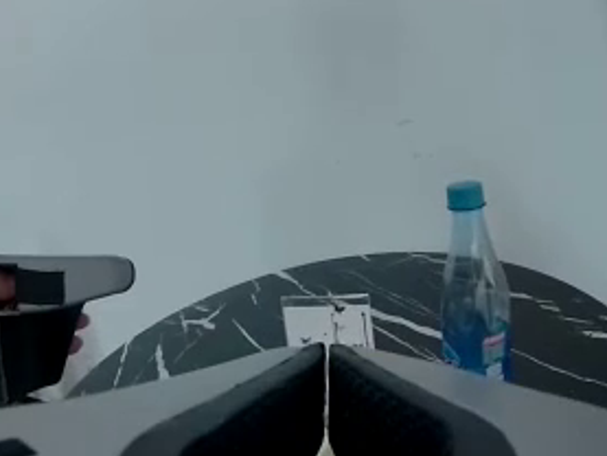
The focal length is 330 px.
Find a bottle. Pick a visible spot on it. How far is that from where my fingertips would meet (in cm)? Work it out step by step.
Where the fingertips would meet: pixel (311, 346), depth ~ 10.7 cm
Bottle: pixel (470, 286), depth ~ 26.2 cm
Ahead = object depth - fingertip depth = 26.2 - 10.7 = 15.5 cm
Right of the fingertips ~ 12.4 cm
Down from the fingertips ~ 2.8 cm
Total distance = sqrt(ahead**2 + right**2 + down**2) = sqrt(15.5**2 + 12.4**2 + 2.8**2) = 20.0 cm
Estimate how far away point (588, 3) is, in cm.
56.5
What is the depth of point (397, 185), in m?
0.711
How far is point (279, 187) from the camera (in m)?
0.756
